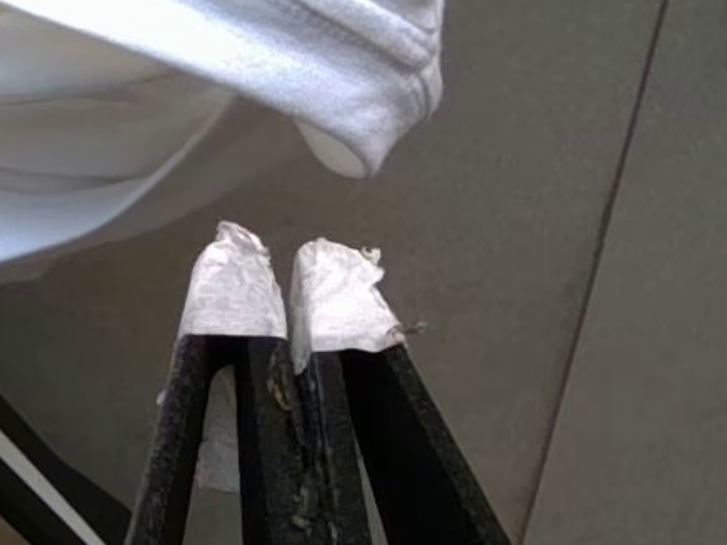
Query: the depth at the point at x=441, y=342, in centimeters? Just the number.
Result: 66.3
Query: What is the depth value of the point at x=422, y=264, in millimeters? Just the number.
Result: 650
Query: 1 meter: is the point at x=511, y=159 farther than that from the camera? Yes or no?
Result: no
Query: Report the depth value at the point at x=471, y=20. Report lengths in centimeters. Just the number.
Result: 61.9
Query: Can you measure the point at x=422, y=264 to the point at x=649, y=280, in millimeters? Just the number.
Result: 132
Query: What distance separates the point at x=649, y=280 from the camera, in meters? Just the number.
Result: 0.663
